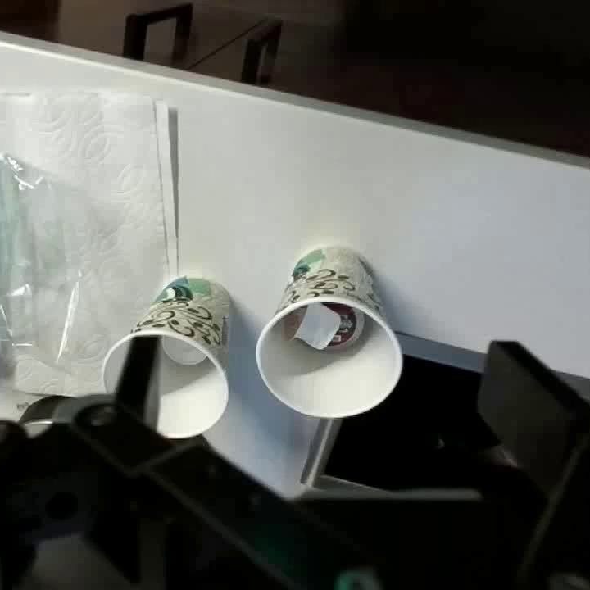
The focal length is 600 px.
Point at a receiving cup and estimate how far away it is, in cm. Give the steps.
Position in the image: (186, 318)
Edges: (141, 320), (228, 389)
Apparent size = sqrt((228 - 141)^2 + (389 - 320)^2) = 111 px
True size ≈ 7.9 cm
Depth = focal length * true size / apparent size = 600 * 7.9 / 111 = 42.7 cm
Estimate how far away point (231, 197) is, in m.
0.449
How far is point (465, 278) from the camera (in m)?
0.444
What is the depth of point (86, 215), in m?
0.479
